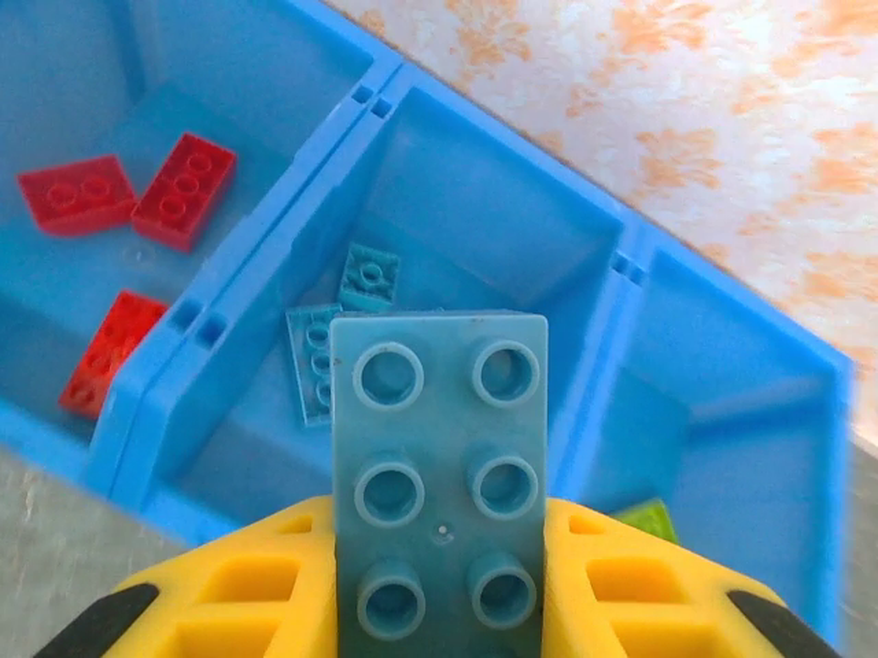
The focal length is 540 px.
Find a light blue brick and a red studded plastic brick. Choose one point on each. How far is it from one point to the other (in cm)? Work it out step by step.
Light blue brick: pixel (309, 321), depth ≈ 30.3 cm
Red studded plastic brick: pixel (184, 192), depth ≈ 30.6 cm
Gap across the image ≈ 10.3 cm
Depth gap = 30.6 - 30.3 = 0.3 cm
Total distance = √(gap across the image² + depth gap²) = √(10.3² + 0.3²) = 10.3 cm
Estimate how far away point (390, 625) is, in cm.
7.3
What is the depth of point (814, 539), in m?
0.264
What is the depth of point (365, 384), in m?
0.072
